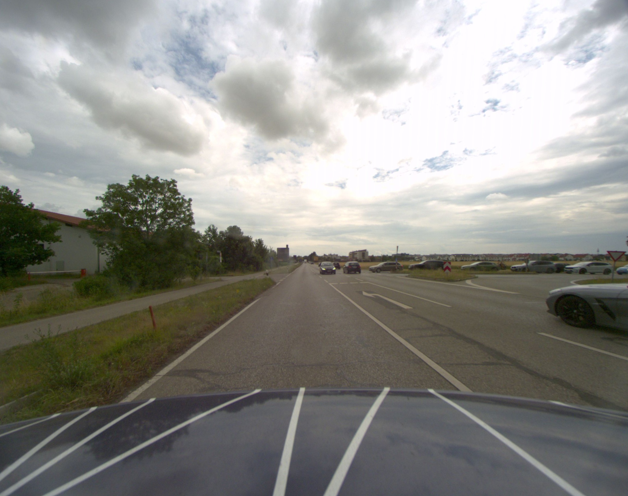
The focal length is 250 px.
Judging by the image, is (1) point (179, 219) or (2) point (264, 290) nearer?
(2) point (264, 290)

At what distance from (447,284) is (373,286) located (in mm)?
4519

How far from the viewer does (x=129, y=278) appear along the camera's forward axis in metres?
14.8

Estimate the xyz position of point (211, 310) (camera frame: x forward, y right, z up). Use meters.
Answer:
(8.46, -3.62, -2.18)

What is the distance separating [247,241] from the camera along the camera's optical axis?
44.1 m

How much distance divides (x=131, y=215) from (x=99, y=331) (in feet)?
45.0

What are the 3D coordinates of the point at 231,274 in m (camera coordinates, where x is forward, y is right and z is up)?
(33.88, -11.49, -3.70)

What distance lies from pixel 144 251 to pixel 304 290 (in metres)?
10.8

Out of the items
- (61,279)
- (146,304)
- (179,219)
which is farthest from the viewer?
(61,279)

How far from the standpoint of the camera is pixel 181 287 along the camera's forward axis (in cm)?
1805

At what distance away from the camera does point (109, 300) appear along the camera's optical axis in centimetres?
1158

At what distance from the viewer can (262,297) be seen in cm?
1229

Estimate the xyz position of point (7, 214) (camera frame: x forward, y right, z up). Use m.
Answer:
(22.26, -28.71, 3.15)

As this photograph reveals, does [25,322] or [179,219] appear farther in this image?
[179,219]

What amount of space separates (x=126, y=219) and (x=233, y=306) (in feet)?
51.7

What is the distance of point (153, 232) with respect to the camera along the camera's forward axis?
17278mm

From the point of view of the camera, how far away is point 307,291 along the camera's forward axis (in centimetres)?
1431

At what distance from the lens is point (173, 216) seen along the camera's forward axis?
18.6 m

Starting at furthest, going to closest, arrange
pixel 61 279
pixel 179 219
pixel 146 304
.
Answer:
pixel 61 279 > pixel 179 219 > pixel 146 304

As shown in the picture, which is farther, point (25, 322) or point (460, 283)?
point (460, 283)

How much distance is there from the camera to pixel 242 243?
42.8 meters

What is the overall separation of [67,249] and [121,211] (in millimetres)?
25960

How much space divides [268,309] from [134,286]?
10853 mm
